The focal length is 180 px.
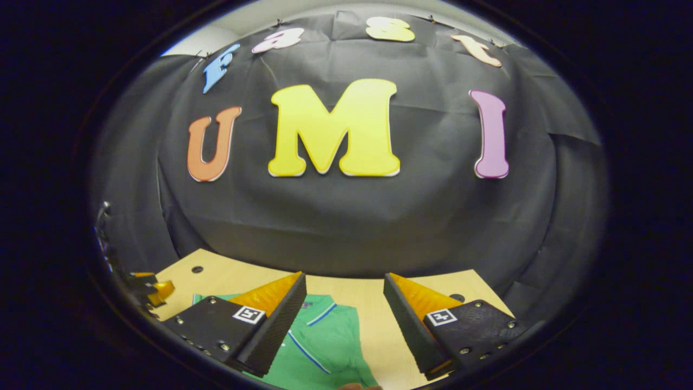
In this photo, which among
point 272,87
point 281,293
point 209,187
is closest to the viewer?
point 281,293

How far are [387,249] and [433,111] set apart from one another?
1.450 feet

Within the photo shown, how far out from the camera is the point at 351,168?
0.406 m

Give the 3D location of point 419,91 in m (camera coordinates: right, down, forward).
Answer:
(0.199, -0.341, 0.366)

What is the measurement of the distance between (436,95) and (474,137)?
17.2 centimetres

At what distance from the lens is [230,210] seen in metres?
0.456

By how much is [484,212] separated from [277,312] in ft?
1.817

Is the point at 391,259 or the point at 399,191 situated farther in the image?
the point at 391,259

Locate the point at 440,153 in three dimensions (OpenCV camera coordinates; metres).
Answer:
(0.233, -0.133, 0.378)

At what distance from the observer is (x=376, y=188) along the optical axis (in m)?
0.408

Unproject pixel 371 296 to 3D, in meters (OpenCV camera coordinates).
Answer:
(0.061, 0.291, 0.390)

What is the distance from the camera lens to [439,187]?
1.280ft

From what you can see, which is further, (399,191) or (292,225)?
(292,225)

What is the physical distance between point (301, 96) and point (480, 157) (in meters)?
0.529

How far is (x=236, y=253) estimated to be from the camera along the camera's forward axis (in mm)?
496

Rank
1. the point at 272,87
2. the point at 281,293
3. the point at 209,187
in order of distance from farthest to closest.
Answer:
the point at 209,187
the point at 272,87
the point at 281,293

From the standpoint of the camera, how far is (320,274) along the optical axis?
48.2cm

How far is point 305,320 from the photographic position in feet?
0.950

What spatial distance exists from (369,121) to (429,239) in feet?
1.268

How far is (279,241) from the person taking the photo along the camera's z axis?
46.0 cm

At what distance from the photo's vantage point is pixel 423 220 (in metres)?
0.414

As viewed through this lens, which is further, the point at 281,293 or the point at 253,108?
the point at 253,108

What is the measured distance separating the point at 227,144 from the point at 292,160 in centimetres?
25.6
